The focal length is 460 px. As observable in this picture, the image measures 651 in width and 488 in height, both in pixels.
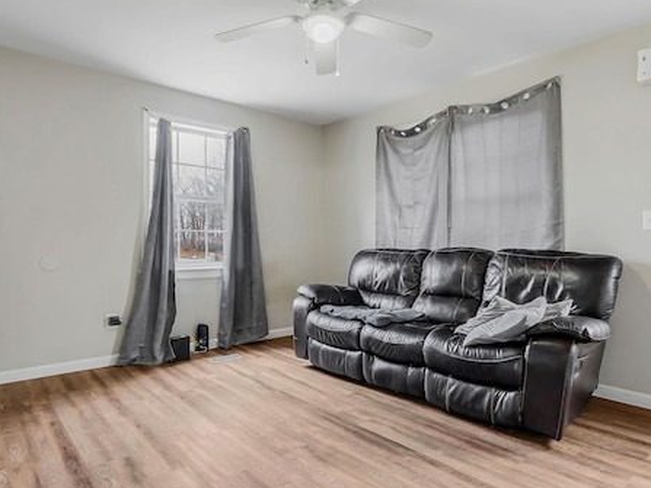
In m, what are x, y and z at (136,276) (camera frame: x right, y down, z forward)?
(-1.67, 0.28, 4.11)

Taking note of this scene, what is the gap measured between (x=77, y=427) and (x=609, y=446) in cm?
286

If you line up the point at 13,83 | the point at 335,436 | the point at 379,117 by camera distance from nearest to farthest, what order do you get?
the point at 335,436, the point at 13,83, the point at 379,117

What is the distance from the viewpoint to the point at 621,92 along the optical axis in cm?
297

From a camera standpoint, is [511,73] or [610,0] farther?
[511,73]

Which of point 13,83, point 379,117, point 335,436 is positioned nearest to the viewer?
point 335,436

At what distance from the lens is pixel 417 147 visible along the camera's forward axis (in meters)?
4.30

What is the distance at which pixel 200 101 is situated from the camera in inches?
179

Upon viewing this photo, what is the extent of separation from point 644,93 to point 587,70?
1.43 ft

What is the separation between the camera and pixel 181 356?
415 centimetres

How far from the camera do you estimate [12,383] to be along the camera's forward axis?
3.46 metres

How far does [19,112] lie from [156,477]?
2980mm

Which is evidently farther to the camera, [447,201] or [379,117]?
[379,117]

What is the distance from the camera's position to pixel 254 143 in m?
4.94

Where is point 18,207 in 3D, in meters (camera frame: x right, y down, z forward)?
(-2.31, -0.27, 3.55)

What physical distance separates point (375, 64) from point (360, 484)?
9.91 ft

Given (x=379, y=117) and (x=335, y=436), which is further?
(x=379, y=117)

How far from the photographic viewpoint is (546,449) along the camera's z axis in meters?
2.23

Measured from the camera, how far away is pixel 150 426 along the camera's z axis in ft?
8.65

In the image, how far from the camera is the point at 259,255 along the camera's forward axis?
4.83m

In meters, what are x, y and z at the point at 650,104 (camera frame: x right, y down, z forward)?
(2.08, -0.89, 2.84)

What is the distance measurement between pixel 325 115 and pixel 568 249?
2965mm

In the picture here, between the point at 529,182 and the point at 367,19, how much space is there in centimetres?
178
